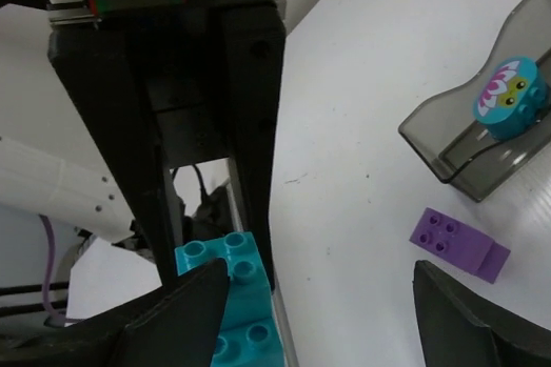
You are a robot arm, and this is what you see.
From the camera's view, which side of the purple brick at [467, 248] should you push, right or left, to slide it toward the cyan lego at [249, 349]?
right

After mirroring the image left-to-right, is the purple brick at [467, 248] on the left or right side?
left

Suppose the lens is sharp at the distance of the purple brick at [467, 248]. Is the cyan lego at [249, 349] blurry from being in front of the focus or behind the focus?
in front of the focus

When rendering a z-buffer whose values increase with distance from the camera, which has the larger value, the cyan lego at [249, 349] or the purple brick at [467, 248]?
the purple brick

